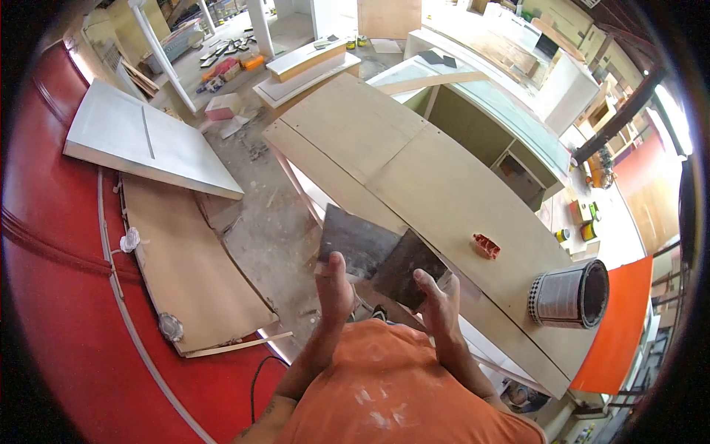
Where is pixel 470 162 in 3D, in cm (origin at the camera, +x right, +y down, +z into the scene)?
(33.1, -13.9, 56.1)

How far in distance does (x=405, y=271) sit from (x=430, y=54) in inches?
96.99

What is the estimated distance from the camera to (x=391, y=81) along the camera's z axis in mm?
1699

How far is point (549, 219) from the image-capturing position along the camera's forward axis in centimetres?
218.5

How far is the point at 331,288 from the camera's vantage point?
1.029 ft

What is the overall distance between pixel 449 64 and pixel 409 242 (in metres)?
2.355

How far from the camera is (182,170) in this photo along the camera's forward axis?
1.498 m

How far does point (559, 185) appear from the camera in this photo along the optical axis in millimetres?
1377

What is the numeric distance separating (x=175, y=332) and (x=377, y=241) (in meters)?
1.179

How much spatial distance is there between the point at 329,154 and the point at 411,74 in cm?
166.9

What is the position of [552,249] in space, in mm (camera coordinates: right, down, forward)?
(601, 111, 473)

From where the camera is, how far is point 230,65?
9.142ft

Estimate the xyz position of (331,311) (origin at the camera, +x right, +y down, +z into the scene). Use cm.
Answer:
(-3.1, 15.1, 32.6)

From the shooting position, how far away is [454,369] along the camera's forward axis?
0.296 metres

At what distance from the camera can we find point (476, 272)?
18.90 inches

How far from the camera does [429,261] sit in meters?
0.329
